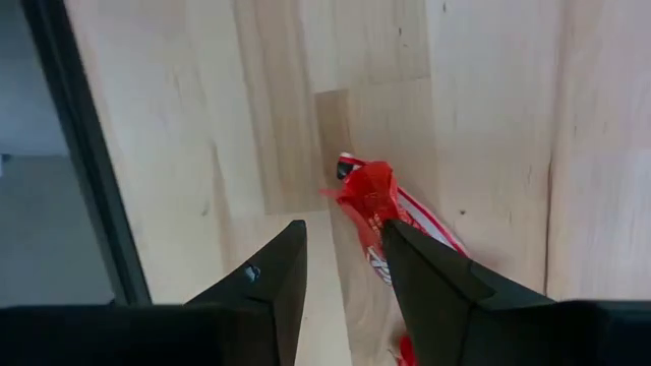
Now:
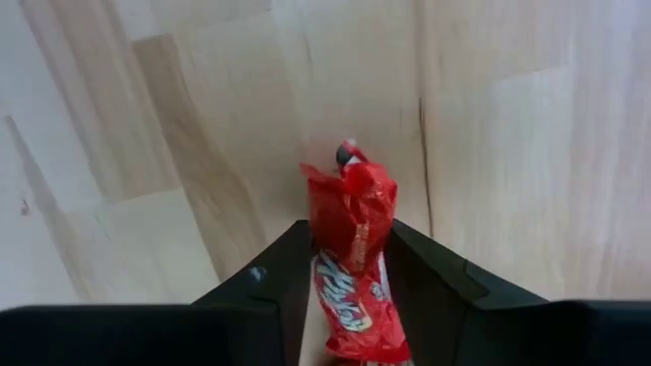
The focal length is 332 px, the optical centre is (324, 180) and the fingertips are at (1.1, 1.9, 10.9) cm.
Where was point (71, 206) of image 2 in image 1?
[238, 213]
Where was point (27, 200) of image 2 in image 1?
[209, 204]
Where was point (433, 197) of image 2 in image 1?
[552, 253]
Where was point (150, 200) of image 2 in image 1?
[300, 217]
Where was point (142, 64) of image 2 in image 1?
[319, 111]
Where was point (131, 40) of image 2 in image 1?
[315, 92]
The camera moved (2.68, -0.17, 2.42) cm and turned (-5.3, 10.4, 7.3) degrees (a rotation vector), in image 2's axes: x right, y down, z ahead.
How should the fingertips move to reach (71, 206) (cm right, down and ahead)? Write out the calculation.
In image 1: (238, 213)
Lens distortion: small
Without the rotation = (238, 213) rotated by (5.3, -10.4, -7.3) degrees = (174, 199)
Shift in x = 174 - 71 = 103 px
Pixels from centre = 174 - 324 = -150 px
Depth = (focal length * move right - pixels from centre * move ahead) / shift = (332 * 2.68 - (-150) * 2.42) / 103 = (889.76 - (-363)) / 103 = 1252.76 / 103 = 12.2 cm
Right of the camera = (x - centre x) * depth / focal length = (71 - 324) * 12.2 / 332 = -9.3 cm
Down from the camera = (y - centre y) * depth / focal length = (206 - 180) * 12.2 / 332 = 1.0 cm
From the fingertips = (right, down, depth) - fingertips = (-9.3, 1.0, 12.2) - (1.1, 1.9, 10.9) = (-10.4, -0.9, 1.3) cm
Would the fingertips close on that exact spot? no
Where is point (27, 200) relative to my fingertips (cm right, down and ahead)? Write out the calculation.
In image 1: (209, 204)
Lens distortion: small
Without the rotation = (209, 204) rotated by (5.3, -10.4, -7.3) degrees = (139, 194)
Shift in x = 139 - 27 = 112 px
Pixels from centre = 139 - 324 = -185 px
Depth = (focal length * move right - pixels from centre * move ahead) / shift = (332 * 2.68 - (-185) * 2.42) / 112 = (889.76 - (-447.7)) / 112 = 1337.46 / 112 = 11.9 cm
Right of the camera: about -10.8 cm
Down from the camera: about 0.7 cm
From the fingertips = (right, down, depth) - fingertips = (-10.8, 0.7, 11.9) - (1.1, 1.9, 10.9) = (-11.9, -1.2, 1.0) cm
Would the fingertips close on that exact spot? no
